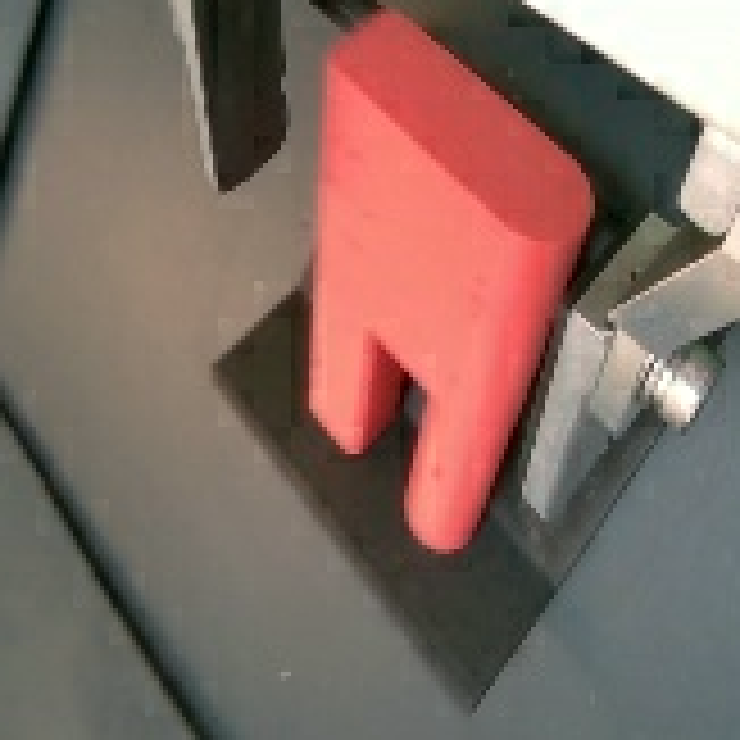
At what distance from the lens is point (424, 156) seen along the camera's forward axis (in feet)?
0.48

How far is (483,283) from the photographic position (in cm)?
15.0

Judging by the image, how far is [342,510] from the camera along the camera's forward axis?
223 mm

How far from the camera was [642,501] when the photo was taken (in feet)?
0.69

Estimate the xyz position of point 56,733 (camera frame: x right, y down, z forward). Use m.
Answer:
(-0.136, 0.118, 0.295)

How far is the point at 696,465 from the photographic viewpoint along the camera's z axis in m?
0.20

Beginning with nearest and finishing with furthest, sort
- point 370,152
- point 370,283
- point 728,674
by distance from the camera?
1. point 370,152
2. point 370,283
3. point 728,674

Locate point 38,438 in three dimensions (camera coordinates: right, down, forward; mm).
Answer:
(-167, 26, 351)

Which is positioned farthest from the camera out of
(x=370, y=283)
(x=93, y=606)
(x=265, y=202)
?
(x=93, y=606)

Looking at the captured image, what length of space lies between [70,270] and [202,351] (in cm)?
8.6

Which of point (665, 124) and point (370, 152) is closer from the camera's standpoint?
point (370, 152)

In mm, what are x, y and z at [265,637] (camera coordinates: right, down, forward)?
(-43, 82, 285)

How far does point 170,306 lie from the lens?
11.84 inches

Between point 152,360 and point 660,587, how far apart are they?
0.21 meters

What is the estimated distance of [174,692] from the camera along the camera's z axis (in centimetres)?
31.2

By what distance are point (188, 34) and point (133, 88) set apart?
0.17 meters

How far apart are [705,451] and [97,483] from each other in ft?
0.85

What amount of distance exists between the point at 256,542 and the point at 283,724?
0.06 meters

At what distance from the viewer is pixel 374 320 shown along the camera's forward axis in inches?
7.30

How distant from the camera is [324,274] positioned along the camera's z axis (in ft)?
0.64

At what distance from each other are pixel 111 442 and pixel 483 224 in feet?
0.77

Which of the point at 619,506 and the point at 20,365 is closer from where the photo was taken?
the point at 619,506

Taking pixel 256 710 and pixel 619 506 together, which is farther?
pixel 256 710
